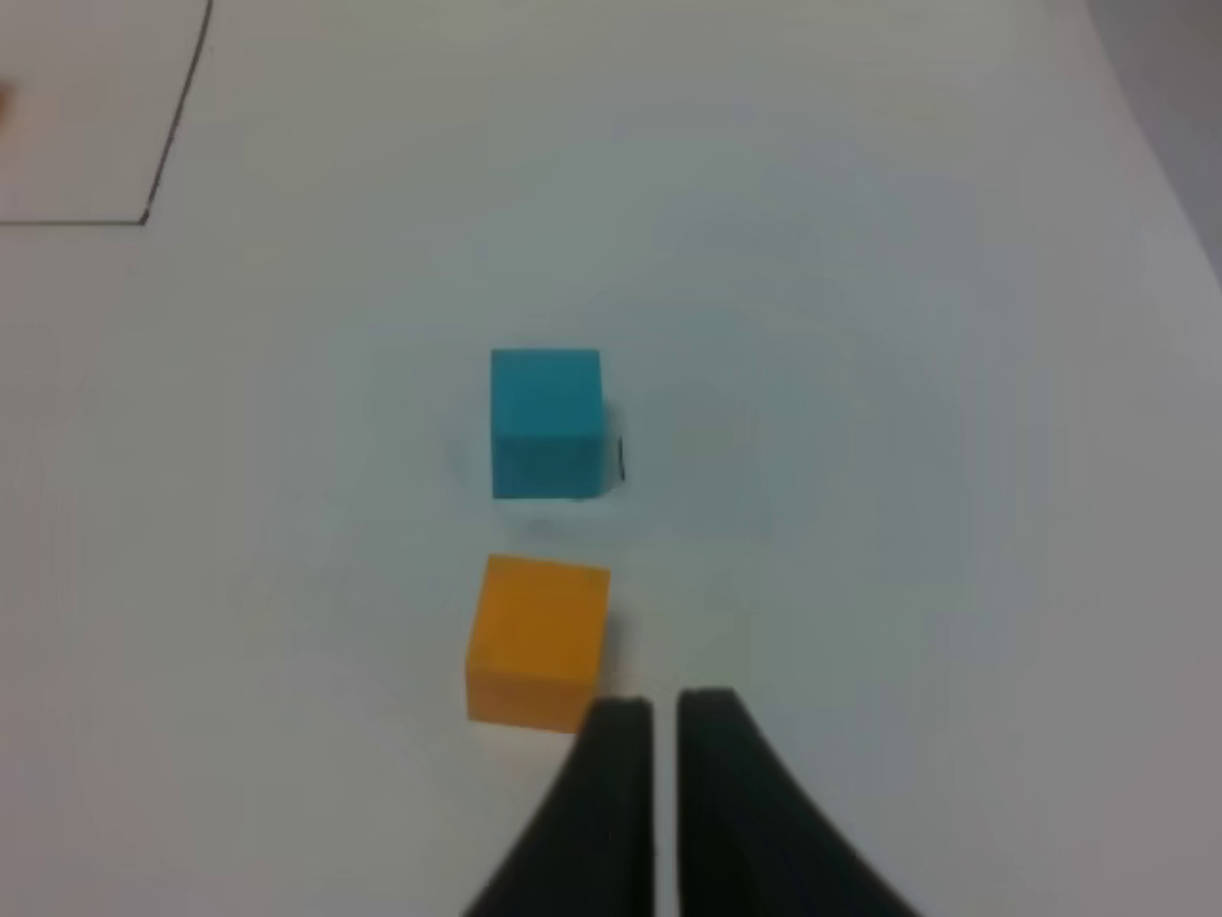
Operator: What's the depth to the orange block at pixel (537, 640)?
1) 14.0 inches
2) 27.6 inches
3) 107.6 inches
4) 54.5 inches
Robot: 1
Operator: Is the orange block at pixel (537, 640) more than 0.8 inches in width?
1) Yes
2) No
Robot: 1
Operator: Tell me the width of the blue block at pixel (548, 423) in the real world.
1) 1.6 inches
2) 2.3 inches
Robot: 1
